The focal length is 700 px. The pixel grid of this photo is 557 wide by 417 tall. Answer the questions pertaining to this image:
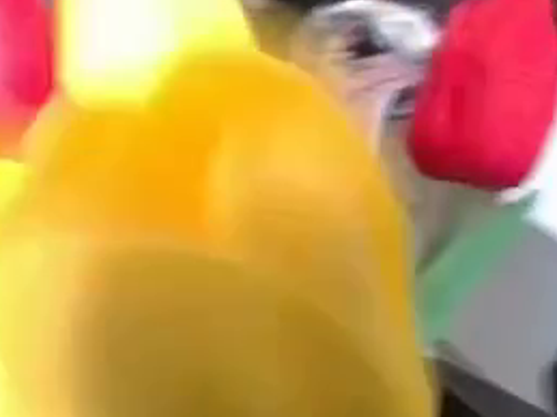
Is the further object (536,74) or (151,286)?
(536,74)

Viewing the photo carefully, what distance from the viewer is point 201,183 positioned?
67mm

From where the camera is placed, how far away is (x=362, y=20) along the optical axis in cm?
291.3

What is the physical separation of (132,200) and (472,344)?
7.309 ft

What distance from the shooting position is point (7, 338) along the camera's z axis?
0.205ft

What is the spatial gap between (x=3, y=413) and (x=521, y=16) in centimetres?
14.2

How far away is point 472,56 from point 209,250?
112 millimetres

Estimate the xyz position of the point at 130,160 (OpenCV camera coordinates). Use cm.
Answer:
(-1.4, -0.5, 6.7)

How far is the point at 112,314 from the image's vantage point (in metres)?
0.063

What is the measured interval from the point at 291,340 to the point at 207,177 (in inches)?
0.70

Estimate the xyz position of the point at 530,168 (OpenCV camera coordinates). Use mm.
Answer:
(56, -9, 164)

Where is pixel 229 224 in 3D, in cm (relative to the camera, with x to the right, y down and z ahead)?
(-0.5, 0.2, 6.7)

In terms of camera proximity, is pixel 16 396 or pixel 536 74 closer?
pixel 16 396

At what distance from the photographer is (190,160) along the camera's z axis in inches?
2.67

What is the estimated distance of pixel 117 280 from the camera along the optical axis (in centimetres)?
6.3

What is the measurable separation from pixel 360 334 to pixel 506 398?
31 millimetres

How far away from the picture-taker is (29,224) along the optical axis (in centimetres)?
6.5

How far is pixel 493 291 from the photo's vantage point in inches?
98.57

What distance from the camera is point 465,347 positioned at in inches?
84.61
